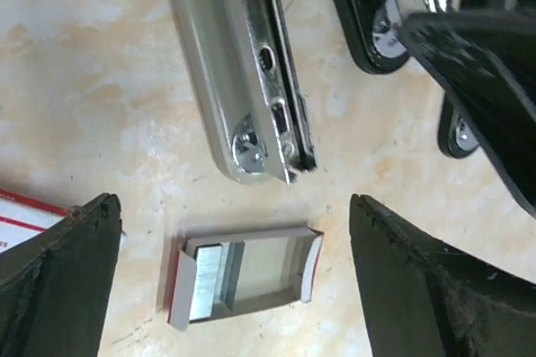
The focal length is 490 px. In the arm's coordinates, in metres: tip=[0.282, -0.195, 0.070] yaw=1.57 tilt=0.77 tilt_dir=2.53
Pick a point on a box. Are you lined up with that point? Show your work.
Box: at (244, 270)
Going straight down, the gripper lands at: (165, 159)
Error right in the picture ≈ 0.035 m
Error up in the picture ≈ -0.058 m
Picture right, in the arm's axes = (cos(yaw), sin(yaw)) = (cos(1.57), sin(1.57)) = (0.001, 1.000)
Picture up, in the arm's axes = (-sin(yaw), cos(yaw)) = (-1.000, 0.001)
Move = error right × picture right + error up × picture up = 0.035 × (0.001, 1.000) + (-0.058) × (-1.000, 0.001) = (0.058, 0.035) m
New position = tip + move = (0.282, -0.195) + (0.058, 0.035) = (0.340, -0.160) m
Distance to move = √(0.058² + 0.035²) = 0.068 m
Lined up (within 0.02 m)? 0.068 ≥ 0.02, so no
